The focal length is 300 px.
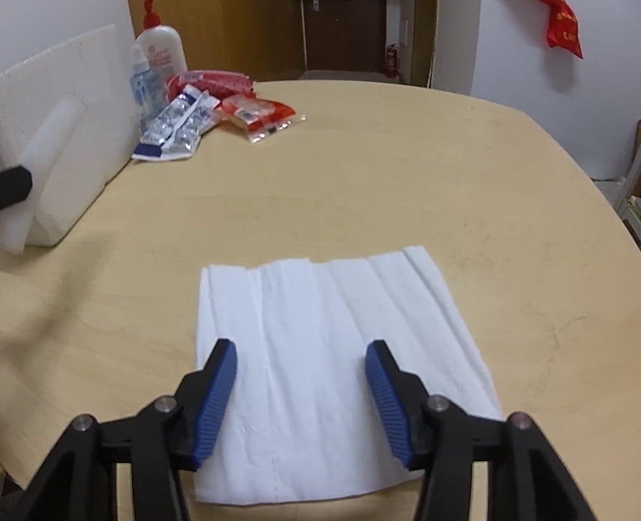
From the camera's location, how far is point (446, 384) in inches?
4.64

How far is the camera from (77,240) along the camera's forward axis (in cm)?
19.0

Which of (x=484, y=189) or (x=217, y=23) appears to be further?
(x=217, y=23)

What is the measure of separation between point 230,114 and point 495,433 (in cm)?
33.4

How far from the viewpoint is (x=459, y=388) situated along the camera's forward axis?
0.381 ft

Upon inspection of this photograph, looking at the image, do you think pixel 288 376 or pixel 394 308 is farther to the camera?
pixel 394 308

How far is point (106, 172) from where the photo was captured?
0.239 metres

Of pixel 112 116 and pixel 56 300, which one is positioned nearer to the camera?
pixel 56 300

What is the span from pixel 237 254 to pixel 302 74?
3.772 metres

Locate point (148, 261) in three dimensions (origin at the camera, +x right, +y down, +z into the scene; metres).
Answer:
(-0.111, 0.000, 0.172)

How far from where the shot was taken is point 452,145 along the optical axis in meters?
0.275

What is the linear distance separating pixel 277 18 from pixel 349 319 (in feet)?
9.389

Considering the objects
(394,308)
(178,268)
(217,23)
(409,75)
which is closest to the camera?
(394,308)

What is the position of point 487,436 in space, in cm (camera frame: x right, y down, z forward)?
(4.9, 5.0, 6.6)

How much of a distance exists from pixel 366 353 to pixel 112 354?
13.0 centimetres

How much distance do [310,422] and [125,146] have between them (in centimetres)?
32.1

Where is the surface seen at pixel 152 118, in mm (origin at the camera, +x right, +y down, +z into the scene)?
(-216, -189, 316)

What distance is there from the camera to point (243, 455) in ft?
0.320

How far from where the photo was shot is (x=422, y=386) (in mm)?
86

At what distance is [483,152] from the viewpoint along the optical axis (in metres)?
0.271

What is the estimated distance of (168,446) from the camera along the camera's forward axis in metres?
0.058

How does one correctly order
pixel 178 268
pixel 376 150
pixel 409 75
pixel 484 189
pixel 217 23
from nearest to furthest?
pixel 178 268 < pixel 484 189 < pixel 376 150 < pixel 217 23 < pixel 409 75

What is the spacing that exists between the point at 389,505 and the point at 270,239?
0.510 ft
